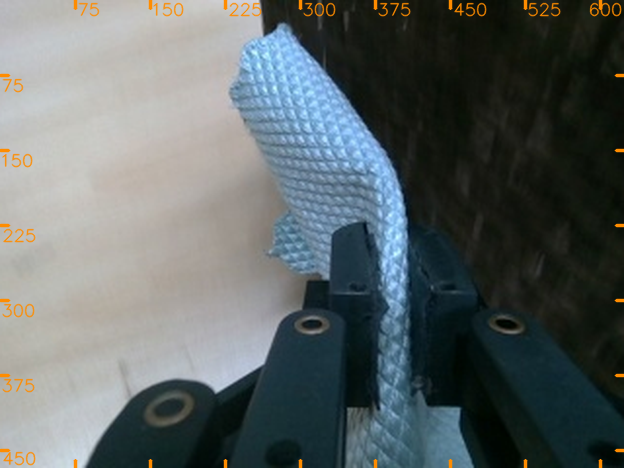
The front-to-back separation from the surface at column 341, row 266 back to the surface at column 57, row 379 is 6 centimeters.
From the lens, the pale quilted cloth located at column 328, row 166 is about 10 centimeters away.
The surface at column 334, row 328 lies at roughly 7 centimeters from the camera.
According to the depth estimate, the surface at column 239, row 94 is 12 centimeters from the camera.
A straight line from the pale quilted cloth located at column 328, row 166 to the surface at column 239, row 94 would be 4 centimeters long.
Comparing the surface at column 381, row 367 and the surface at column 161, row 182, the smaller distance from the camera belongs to the surface at column 381, row 367.
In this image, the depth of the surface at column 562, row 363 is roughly 6 centimeters.
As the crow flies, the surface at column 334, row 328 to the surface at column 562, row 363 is 3 centimeters.
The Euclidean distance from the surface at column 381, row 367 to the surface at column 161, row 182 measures 14 centimeters.
